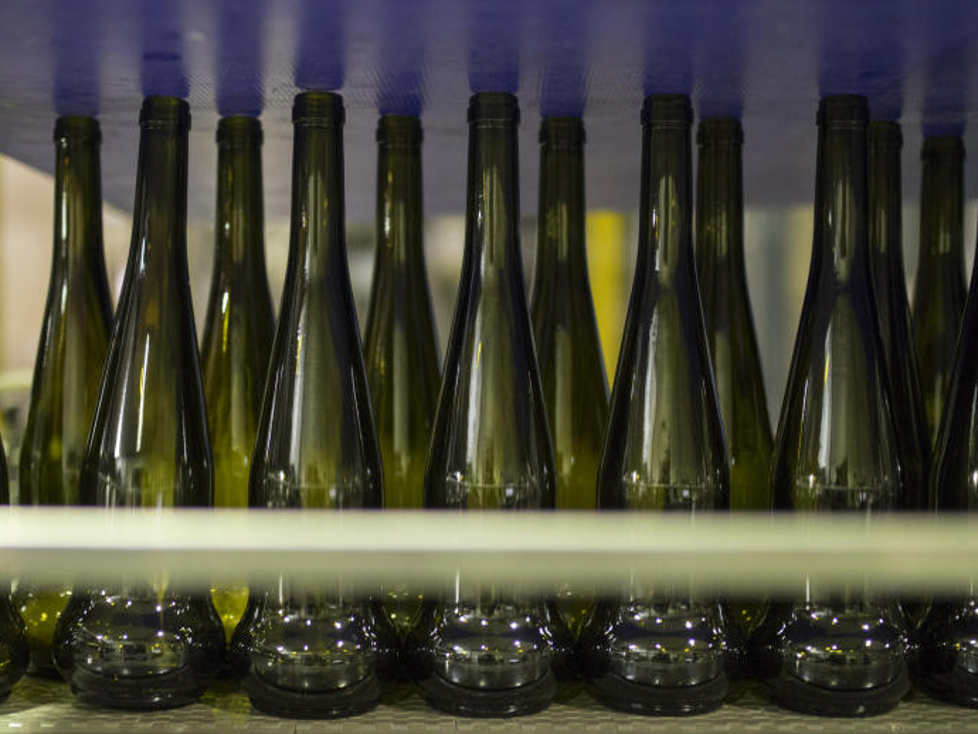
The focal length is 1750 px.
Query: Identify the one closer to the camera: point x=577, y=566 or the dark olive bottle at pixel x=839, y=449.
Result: Point x=577, y=566
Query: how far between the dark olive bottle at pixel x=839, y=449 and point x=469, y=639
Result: 212 millimeters
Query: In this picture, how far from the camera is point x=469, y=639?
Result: 881 millimeters
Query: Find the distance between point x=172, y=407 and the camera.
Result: 903 millimeters
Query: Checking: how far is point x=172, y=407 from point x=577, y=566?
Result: 332 millimeters
